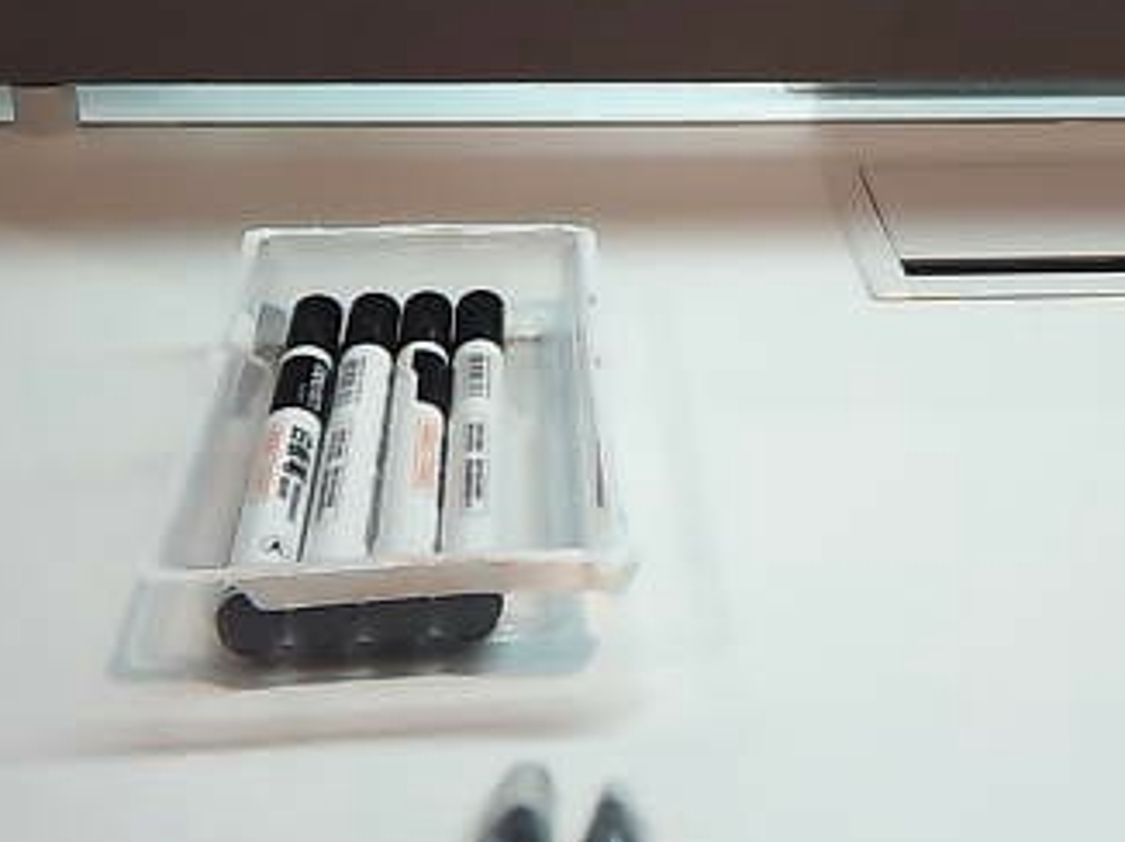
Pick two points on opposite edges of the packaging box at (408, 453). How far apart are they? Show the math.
Real span ≈ 11.3 cm
Edge pixels: (194, 453), (605, 453)
Span in the image = 605 - 194 = 411 px
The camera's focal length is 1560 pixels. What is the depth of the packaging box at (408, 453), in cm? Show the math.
Distance = focal length · real span / span in the image = 1560 · 11.3 / 411 = 42.9 cm
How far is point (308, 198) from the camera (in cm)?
56.8
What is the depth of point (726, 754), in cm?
32.8
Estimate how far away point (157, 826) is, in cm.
30.7
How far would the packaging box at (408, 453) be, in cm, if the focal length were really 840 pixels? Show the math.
Distance = focal length · real span / span in the image = 840 · 11.3 / 411 = 23.1 cm
